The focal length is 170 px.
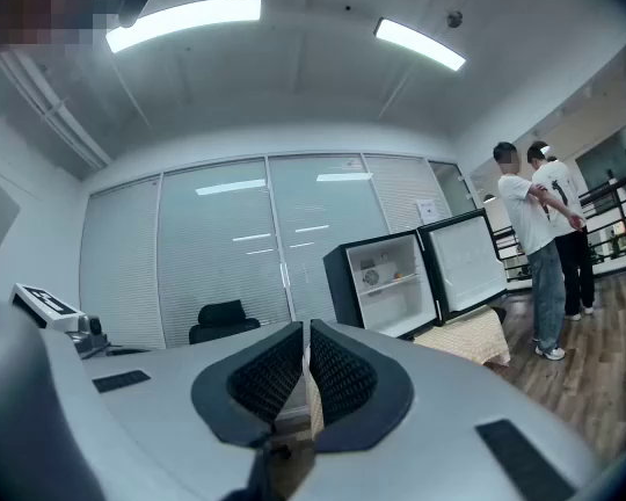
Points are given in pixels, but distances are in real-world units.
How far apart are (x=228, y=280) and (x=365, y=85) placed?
3.21 m

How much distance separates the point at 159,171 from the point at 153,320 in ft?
4.70

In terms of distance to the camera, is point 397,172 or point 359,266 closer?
point 359,266

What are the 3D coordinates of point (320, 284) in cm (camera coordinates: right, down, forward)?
(6.3, 28.5, 145.0)

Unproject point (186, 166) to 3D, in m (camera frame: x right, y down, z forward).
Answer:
(-1.263, -0.819, 1.387)

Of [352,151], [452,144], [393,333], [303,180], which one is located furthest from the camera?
[452,144]

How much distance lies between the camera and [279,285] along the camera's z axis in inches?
54.07

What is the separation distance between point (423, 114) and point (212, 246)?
159.21 inches

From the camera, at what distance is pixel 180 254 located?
1.24m

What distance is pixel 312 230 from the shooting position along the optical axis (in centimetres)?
153.9

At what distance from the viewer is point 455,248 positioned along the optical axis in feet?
2.35

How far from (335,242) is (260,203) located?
2.505 ft

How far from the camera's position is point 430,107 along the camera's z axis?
90.87 inches

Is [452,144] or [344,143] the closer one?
[344,143]

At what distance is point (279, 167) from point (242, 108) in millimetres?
1065

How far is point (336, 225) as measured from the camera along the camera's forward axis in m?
1.60

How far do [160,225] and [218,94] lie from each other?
192.2cm

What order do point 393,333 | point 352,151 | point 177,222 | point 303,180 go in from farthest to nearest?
1. point 352,151
2. point 303,180
3. point 177,222
4. point 393,333

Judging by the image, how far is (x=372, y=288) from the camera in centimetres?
91.6

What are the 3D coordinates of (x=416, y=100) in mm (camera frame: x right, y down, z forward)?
(1855, -2578, 2192)

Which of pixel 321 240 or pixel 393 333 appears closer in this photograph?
pixel 393 333

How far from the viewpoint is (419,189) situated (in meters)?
1.96

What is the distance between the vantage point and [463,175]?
237.5 centimetres
